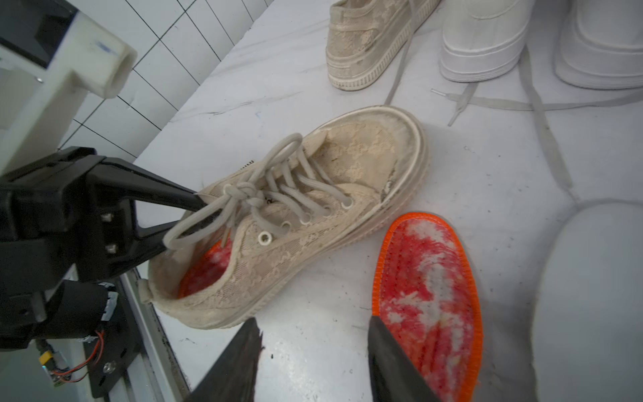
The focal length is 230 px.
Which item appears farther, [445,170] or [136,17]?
[136,17]

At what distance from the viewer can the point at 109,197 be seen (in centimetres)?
12.9

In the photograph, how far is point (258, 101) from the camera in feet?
1.347

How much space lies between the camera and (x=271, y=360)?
8.15 inches

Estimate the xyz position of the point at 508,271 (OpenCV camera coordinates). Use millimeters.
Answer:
(148, 50, 170)

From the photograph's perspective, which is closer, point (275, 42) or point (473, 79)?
point (473, 79)

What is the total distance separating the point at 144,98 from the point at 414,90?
55.4 cm

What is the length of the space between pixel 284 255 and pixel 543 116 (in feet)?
0.859

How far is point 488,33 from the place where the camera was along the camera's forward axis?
0.205 meters

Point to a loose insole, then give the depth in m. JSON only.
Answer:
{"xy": [427, 288], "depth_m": 0.177}

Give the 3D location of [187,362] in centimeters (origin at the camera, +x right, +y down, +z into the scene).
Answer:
(-13.3, 16.0, 23.8)

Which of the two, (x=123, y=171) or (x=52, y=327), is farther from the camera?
(x=52, y=327)

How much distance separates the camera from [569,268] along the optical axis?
0.148 m

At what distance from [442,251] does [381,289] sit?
0.058 metres

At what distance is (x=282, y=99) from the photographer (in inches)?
15.10

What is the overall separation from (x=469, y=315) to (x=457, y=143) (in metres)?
0.152

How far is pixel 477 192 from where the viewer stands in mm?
202

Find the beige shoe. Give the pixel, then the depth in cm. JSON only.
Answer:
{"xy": [313, 215], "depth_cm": 16.2}

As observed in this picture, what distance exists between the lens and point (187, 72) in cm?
53.8
